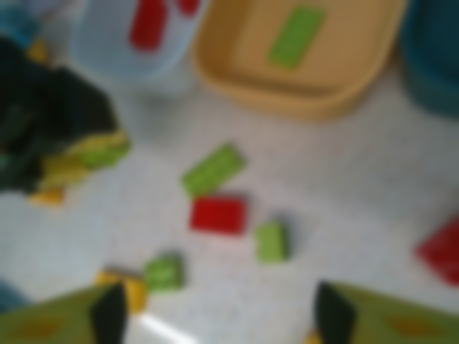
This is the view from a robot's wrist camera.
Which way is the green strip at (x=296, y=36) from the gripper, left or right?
right
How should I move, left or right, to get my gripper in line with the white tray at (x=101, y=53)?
left
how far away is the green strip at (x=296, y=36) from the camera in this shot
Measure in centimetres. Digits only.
29.3
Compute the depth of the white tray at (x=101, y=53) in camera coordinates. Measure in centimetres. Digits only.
36.7
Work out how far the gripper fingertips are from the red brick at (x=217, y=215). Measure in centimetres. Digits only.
18.2
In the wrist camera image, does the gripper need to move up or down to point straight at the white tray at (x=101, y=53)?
up
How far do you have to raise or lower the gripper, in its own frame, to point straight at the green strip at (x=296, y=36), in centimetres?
up by 7.5
